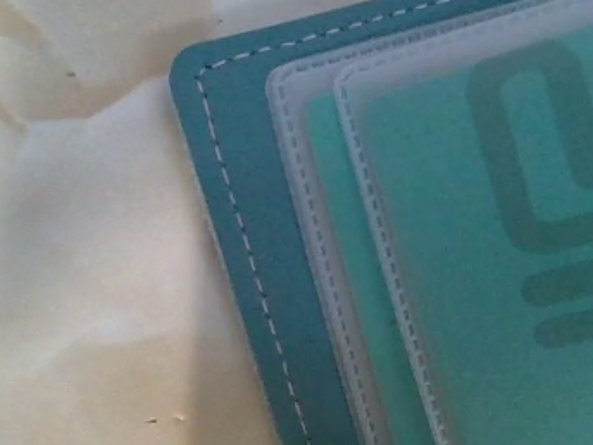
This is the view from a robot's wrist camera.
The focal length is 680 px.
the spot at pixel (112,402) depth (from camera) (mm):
87
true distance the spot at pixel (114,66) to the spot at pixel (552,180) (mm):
58
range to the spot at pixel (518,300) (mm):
84
